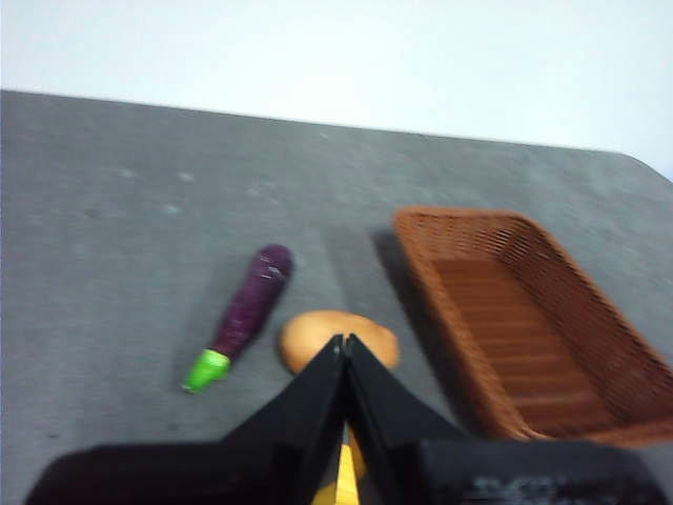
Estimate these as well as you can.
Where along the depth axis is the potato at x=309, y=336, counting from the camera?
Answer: Around 0.363 m.
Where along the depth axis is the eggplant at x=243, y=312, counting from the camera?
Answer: Around 0.387 m.
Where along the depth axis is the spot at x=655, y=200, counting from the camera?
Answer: Around 0.913 m.
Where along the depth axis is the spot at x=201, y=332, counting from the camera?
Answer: Around 0.406 m.
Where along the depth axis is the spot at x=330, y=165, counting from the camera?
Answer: Around 0.700 m.
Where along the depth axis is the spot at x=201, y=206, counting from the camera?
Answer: Around 0.546 m.
